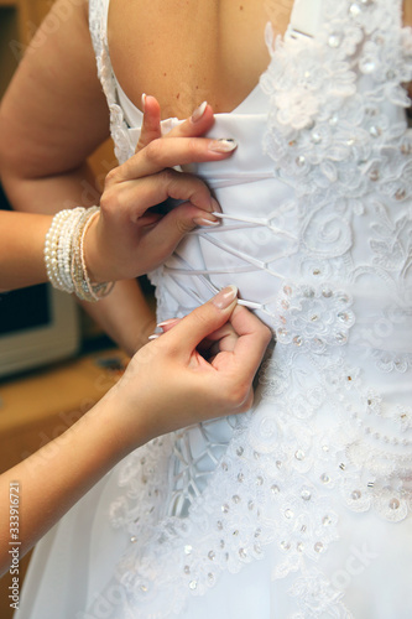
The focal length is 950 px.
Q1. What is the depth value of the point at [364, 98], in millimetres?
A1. The camera is 480 mm from the point at [364, 98].

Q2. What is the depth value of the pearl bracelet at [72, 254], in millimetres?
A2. The camera is 642 mm from the pearl bracelet at [72, 254].

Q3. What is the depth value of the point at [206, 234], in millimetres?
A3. The camera is 573 mm from the point at [206, 234].

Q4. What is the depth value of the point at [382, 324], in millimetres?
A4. The camera is 524 mm from the point at [382, 324].

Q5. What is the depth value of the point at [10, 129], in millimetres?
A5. The camera is 732 mm from the point at [10, 129].

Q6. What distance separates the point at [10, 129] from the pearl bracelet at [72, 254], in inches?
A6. It comes to 5.9 in.

